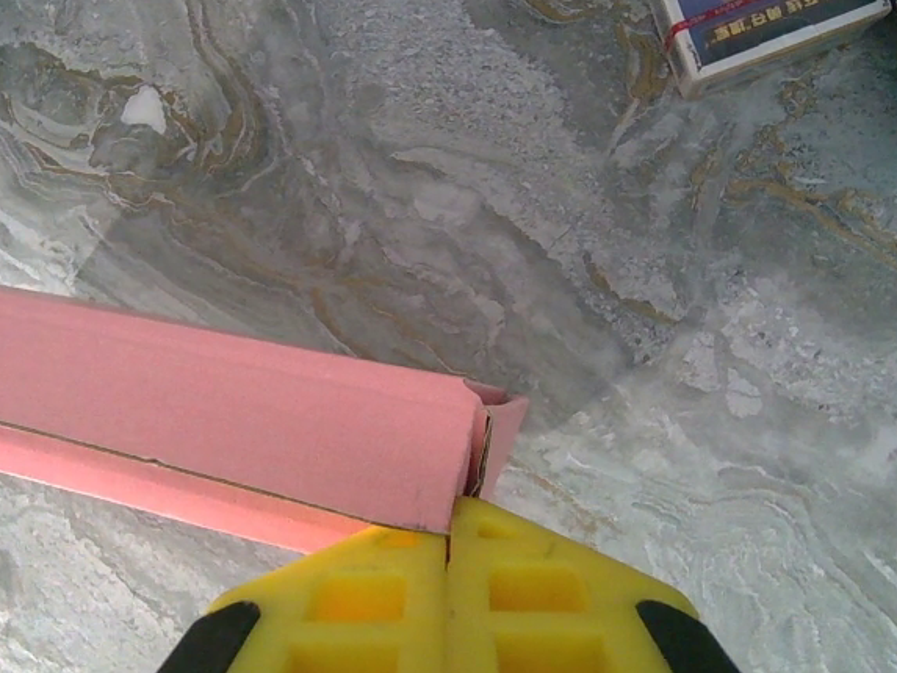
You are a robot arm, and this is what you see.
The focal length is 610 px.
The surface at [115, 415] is 14.2 cm above the floor.
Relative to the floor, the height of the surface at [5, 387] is 14.1 cm.
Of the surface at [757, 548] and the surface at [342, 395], the surface at [757, 548] is lower.
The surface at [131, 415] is 14.2 cm above the floor.
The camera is 22.5 cm above the floor.
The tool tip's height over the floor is 13.4 cm.
